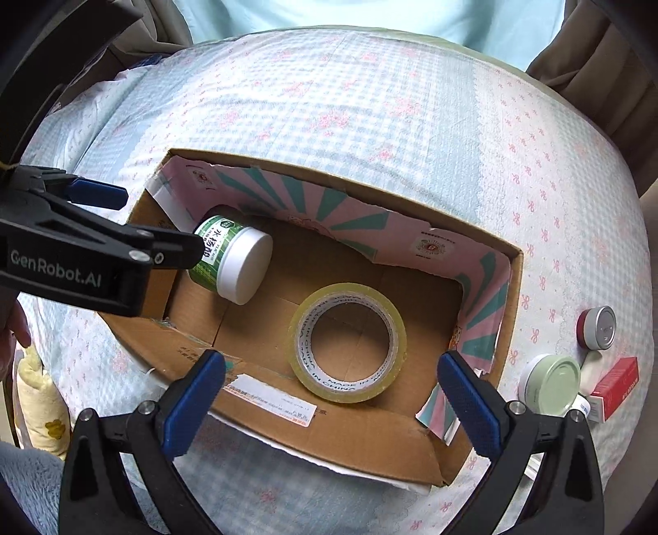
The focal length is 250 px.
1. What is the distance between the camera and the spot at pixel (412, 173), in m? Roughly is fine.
0.25
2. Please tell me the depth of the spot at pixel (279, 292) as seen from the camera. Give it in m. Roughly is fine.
0.24
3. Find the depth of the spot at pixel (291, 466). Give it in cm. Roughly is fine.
20
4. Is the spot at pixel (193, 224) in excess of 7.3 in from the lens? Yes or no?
yes
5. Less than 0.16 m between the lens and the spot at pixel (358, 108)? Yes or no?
no
